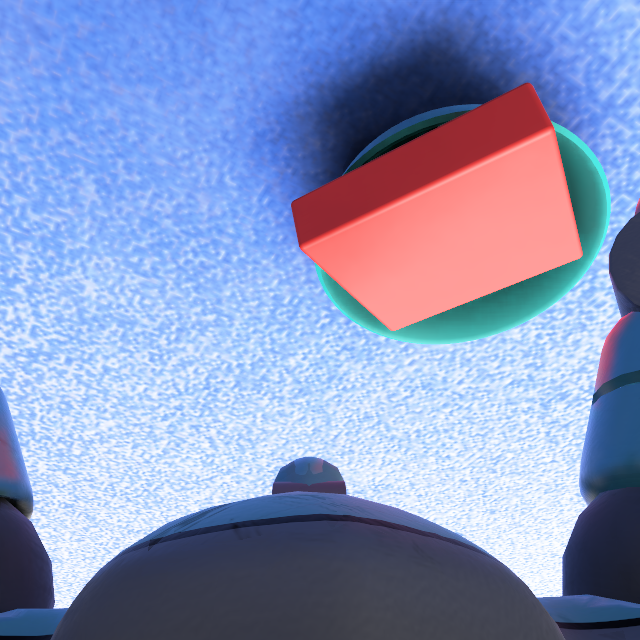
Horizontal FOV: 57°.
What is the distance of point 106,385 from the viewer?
0.359 metres

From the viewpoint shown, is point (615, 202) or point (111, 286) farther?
point (111, 286)

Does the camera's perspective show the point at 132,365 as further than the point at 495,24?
Yes

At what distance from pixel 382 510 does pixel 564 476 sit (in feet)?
1.525

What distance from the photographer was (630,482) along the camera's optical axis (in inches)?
2.40

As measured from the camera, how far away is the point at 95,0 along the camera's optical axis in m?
0.205

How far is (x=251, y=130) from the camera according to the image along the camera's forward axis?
24.1 centimetres

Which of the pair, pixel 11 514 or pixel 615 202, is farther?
pixel 615 202

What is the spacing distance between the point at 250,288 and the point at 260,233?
3.6cm

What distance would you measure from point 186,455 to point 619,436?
386mm

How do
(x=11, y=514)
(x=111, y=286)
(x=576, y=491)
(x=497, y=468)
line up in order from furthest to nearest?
(x=576, y=491) > (x=497, y=468) > (x=111, y=286) > (x=11, y=514)

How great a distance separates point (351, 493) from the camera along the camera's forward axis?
18.22 inches

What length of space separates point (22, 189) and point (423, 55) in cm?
17.9

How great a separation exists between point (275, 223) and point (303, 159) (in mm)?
36

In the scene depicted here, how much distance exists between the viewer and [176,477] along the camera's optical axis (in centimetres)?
43.9

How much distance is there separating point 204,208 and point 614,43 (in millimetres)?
178

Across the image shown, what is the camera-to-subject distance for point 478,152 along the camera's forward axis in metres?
0.180

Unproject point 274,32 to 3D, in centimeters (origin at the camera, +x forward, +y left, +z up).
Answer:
(21.4, 1.7, 10.5)

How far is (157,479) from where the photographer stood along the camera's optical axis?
17.35 inches

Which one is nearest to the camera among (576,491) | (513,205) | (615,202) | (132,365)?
(513,205)

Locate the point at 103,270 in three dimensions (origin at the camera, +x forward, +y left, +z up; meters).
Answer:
(0.293, 0.108, 0.025)

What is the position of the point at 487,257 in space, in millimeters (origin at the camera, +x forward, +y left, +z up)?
(228, -65, 24)

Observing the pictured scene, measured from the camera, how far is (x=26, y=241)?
0.279 m
